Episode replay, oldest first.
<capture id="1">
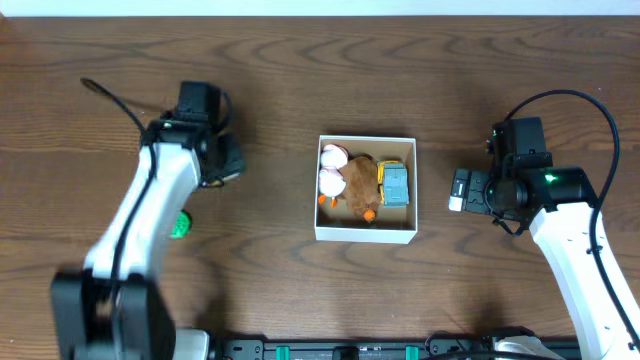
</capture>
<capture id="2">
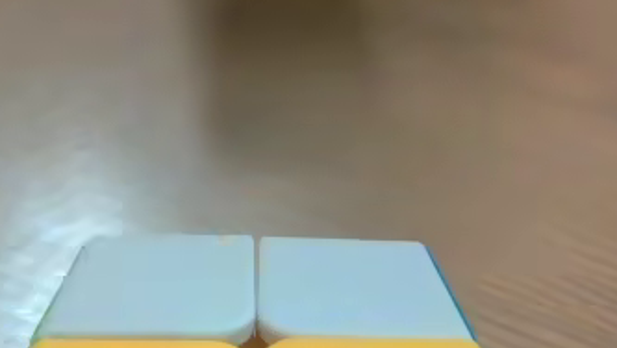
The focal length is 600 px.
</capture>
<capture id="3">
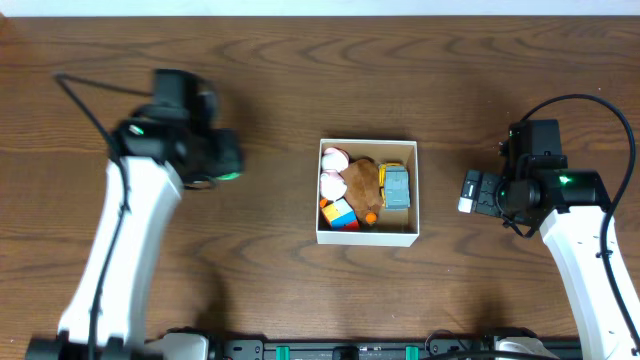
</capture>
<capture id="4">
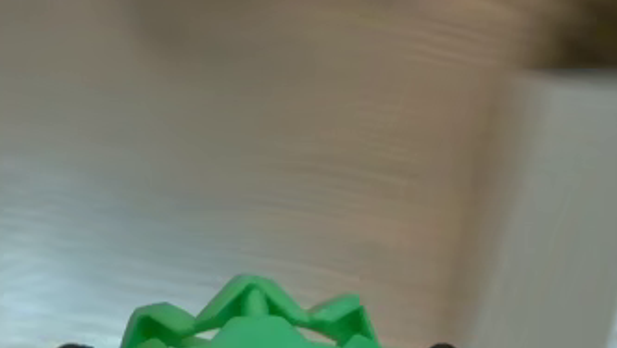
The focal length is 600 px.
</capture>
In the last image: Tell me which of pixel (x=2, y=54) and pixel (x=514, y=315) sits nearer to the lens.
Pixel (x=2, y=54)

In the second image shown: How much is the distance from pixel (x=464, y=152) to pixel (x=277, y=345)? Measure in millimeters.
152 mm

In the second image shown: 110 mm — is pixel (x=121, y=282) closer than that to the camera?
Yes

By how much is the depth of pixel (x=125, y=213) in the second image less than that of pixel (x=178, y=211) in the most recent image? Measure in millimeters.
75 mm

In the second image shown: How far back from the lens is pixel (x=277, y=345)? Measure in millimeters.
73 mm

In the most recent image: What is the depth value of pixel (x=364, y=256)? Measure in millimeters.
300 mm

